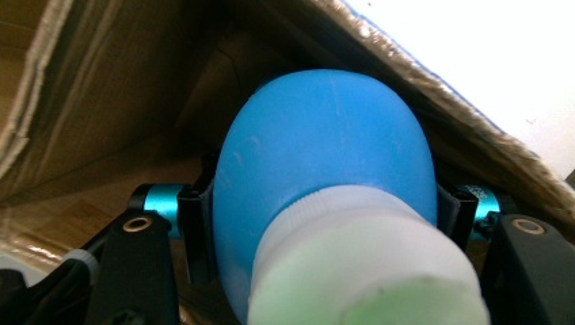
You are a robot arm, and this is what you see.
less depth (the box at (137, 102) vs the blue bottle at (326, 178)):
The blue bottle
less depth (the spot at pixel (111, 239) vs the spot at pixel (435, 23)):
The spot at pixel (111, 239)
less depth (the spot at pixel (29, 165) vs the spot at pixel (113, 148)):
The spot at pixel (29, 165)
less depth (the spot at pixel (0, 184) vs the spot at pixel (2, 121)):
The spot at pixel (0, 184)
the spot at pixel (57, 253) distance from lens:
71 millimetres
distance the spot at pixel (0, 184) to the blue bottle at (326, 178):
88 millimetres
